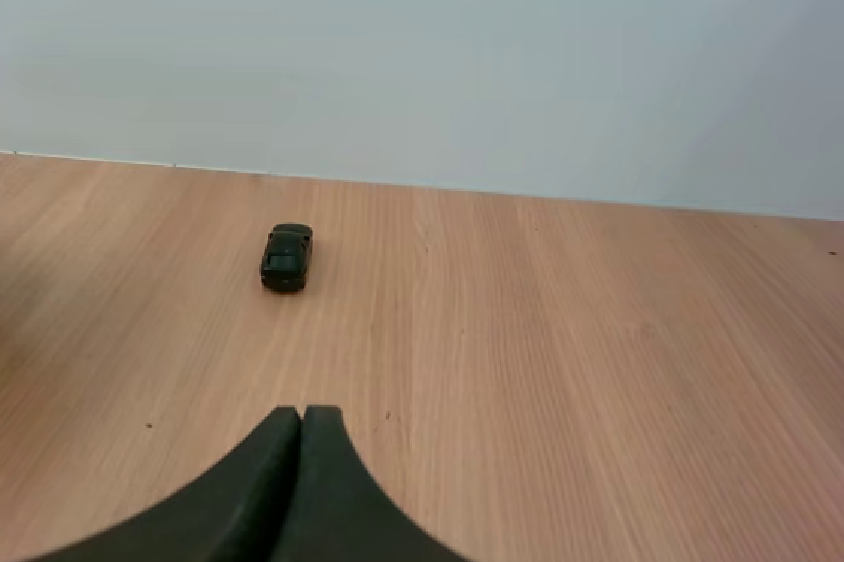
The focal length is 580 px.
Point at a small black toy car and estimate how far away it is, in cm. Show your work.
Position in the image: (285, 261)
Opposite edges: (265, 252), (309, 261)
Span in the image = sqrt((309 - 265)^2 + (261 - 252)^2) = 45 px
Physical span: about 2.8 cm
Depth = focal length * physical span / span in the image = 580 * 2.8 / 45 = 36.1 cm
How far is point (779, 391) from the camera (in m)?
0.315
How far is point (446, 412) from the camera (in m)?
0.288
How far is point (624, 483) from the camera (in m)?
0.260
